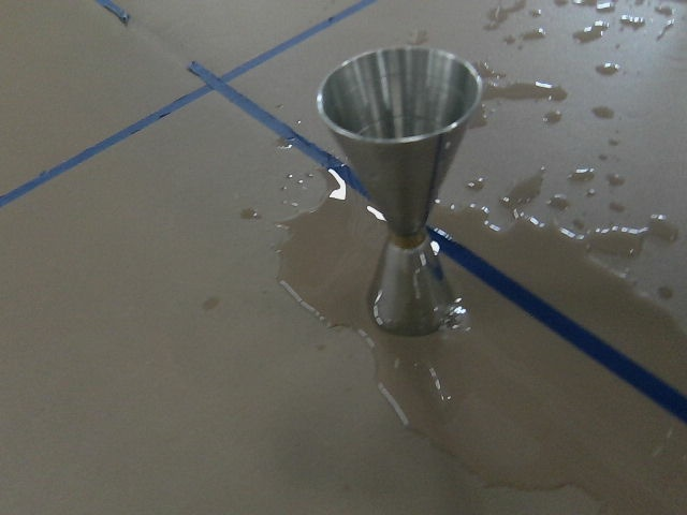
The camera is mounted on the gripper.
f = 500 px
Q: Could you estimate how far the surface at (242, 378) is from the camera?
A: 22.7cm
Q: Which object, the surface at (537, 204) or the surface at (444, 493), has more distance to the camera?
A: the surface at (537, 204)
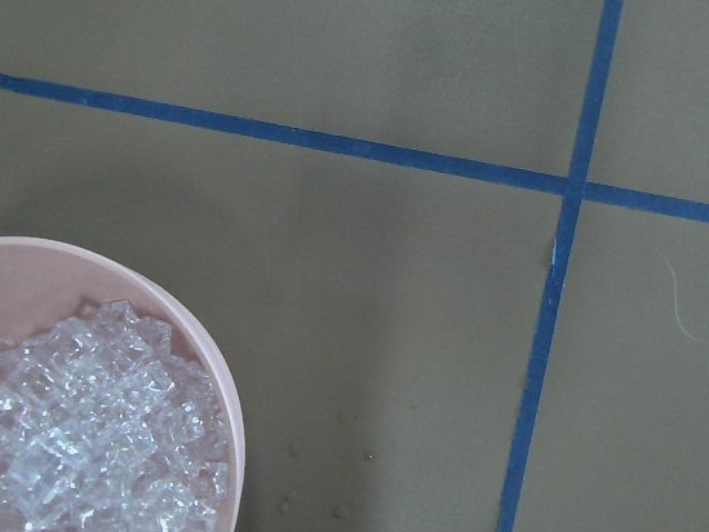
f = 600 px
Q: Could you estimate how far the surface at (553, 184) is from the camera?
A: 32.9cm
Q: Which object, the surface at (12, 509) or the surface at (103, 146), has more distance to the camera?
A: the surface at (103, 146)
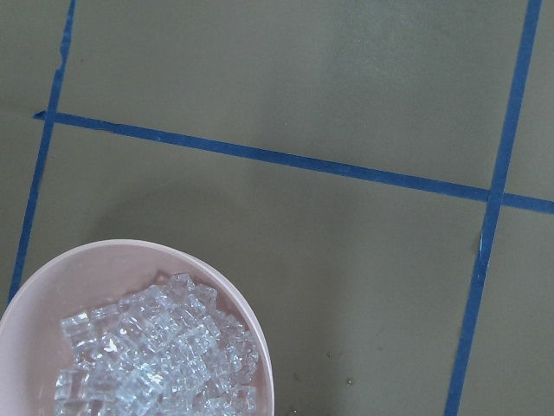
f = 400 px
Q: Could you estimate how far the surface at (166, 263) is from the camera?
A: 32.1cm
